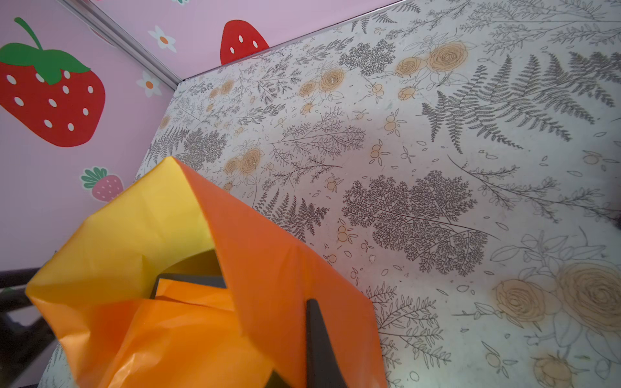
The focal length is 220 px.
Relative to where the hand is now, is the grey floral covering at (419, 136) left or right? -> right
The grey floral covering at (419, 136) is how far from the camera (centimetres)? Just the number. -> 23.9
